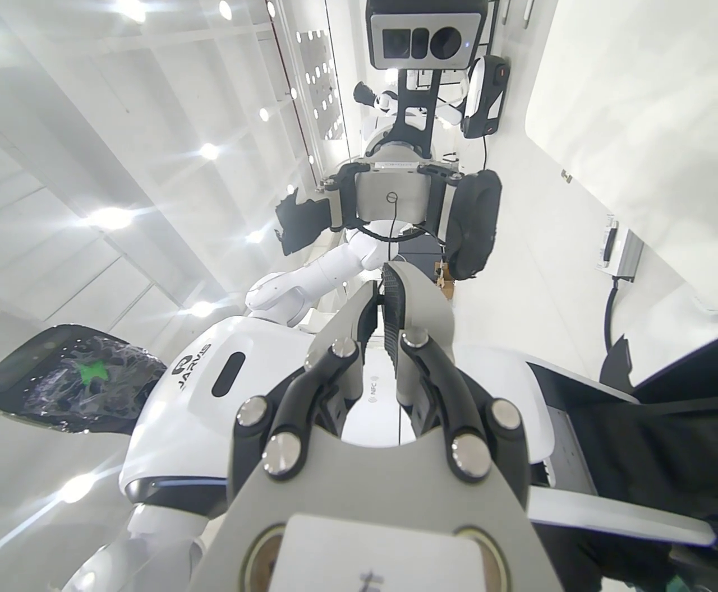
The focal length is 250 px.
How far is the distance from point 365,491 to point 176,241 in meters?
5.584

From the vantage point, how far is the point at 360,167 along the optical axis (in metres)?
0.188

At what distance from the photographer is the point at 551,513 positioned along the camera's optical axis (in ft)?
1.047

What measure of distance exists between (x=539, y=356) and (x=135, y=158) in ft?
18.314

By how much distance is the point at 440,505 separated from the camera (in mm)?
52

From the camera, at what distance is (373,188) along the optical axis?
7.48 inches

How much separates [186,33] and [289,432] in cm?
659.7

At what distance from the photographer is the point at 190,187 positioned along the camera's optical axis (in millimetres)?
4389

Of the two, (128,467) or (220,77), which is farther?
(220,77)

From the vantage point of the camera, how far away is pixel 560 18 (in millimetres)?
420

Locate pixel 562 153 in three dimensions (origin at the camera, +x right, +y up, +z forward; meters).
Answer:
(0.295, 0.199, 0.405)

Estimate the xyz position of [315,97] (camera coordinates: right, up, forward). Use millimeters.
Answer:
(-1732, 4783, 6640)

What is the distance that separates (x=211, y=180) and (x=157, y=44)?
1961 millimetres

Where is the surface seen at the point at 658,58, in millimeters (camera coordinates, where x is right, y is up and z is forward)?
(279, 219, 248)

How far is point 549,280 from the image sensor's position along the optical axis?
1626 mm

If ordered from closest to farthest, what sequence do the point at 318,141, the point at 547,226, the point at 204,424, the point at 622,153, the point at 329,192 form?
the point at 329,192 → the point at 622,153 → the point at 204,424 → the point at 547,226 → the point at 318,141

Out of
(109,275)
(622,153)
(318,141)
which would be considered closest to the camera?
(622,153)

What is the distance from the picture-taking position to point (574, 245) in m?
1.385

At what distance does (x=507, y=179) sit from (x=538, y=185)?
0.661 metres

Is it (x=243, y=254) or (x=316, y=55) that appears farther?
(x=316, y=55)

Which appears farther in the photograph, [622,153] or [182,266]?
[182,266]

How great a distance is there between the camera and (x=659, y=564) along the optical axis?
1.382ft

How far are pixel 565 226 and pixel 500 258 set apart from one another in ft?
3.415
